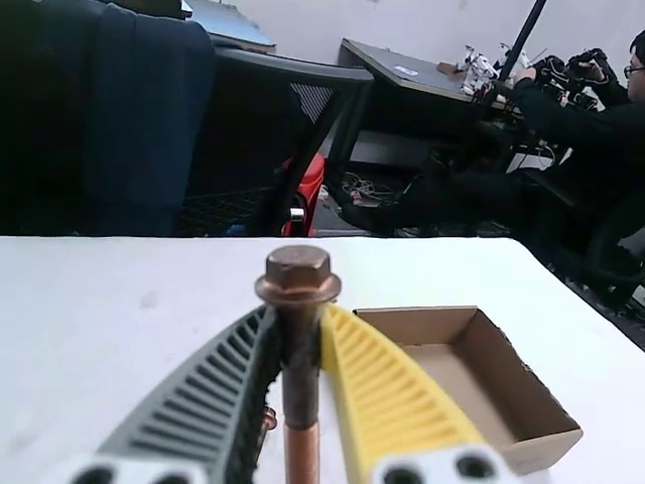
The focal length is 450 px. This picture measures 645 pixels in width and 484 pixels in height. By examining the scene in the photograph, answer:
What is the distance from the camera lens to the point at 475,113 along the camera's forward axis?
2.152 meters

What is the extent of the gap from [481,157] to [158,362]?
2107 mm

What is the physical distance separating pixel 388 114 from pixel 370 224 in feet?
2.043

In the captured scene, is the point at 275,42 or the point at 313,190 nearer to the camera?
the point at 313,190

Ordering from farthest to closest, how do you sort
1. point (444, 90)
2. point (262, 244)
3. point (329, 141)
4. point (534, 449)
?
point (329, 141)
point (444, 90)
point (262, 244)
point (534, 449)

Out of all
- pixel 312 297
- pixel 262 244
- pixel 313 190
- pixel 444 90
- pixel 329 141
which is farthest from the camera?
pixel 329 141

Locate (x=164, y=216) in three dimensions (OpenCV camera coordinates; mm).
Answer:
(-178, -29, 510)

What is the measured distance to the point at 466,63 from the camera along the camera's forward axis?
229.0 cm

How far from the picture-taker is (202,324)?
404mm

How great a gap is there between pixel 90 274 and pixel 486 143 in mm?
2082

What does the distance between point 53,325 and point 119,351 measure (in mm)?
56

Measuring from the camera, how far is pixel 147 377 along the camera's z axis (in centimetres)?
34.5

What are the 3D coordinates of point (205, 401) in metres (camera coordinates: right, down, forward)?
(-0.024, 0.032, 0.090)

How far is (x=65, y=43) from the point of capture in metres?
0.433

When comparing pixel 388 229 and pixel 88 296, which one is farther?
pixel 388 229

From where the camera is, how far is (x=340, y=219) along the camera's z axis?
2048 millimetres

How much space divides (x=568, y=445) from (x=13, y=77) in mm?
631

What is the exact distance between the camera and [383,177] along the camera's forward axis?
8.551 feet

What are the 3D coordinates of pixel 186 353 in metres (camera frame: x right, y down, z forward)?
(-0.112, 0.091, 0.373)

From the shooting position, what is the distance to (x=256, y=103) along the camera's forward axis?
594 millimetres

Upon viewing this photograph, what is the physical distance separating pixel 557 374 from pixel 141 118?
0.514 meters

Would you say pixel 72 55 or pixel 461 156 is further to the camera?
pixel 461 156

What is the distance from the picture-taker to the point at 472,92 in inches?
83.25
